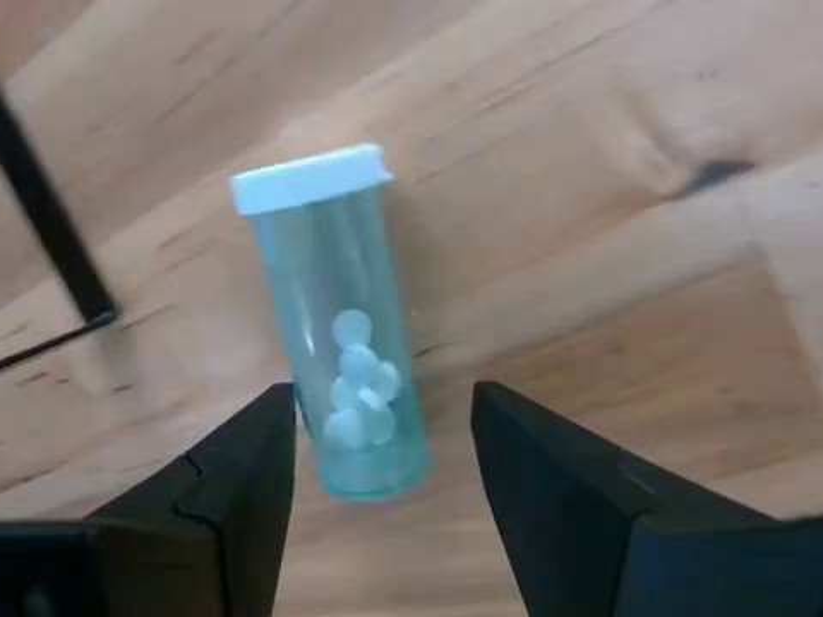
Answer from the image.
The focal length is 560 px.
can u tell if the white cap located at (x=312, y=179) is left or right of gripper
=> Pretty sure it's left.
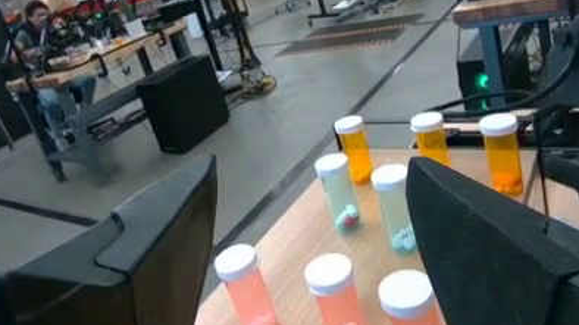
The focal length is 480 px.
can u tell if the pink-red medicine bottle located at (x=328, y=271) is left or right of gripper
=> Pretty sure it's right.
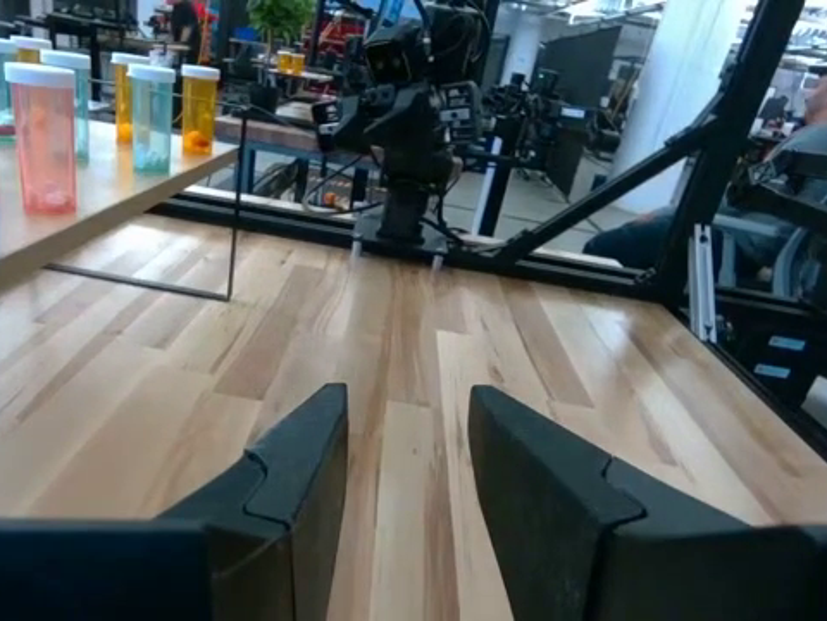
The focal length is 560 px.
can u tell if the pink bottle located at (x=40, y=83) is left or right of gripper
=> Pretty sure it's left.
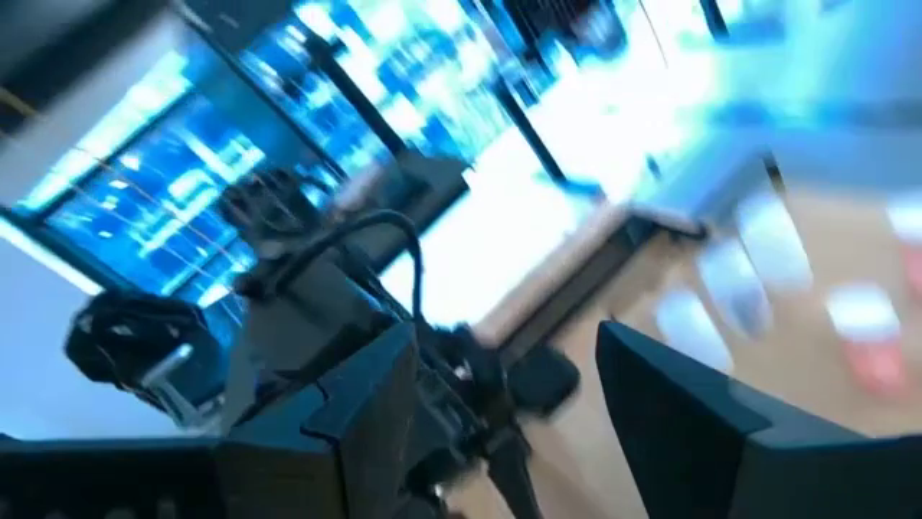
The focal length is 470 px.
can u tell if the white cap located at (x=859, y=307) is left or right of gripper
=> Pretty sure it's right.
